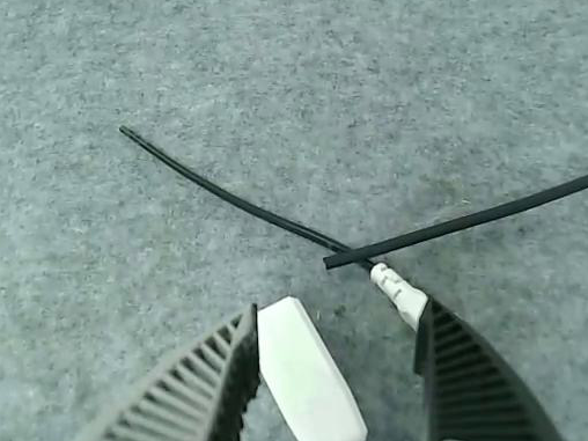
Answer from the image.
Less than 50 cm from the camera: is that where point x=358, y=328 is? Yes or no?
Yes
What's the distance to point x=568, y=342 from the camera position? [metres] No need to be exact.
About 0.18 m from the camera.
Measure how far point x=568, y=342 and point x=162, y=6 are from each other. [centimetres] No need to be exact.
25 cm or so.
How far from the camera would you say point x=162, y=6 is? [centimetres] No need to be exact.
Approximately 28 cm.
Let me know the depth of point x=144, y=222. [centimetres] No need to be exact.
Approximately 22 cm.
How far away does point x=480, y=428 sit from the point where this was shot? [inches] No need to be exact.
About 3 in from the camera.
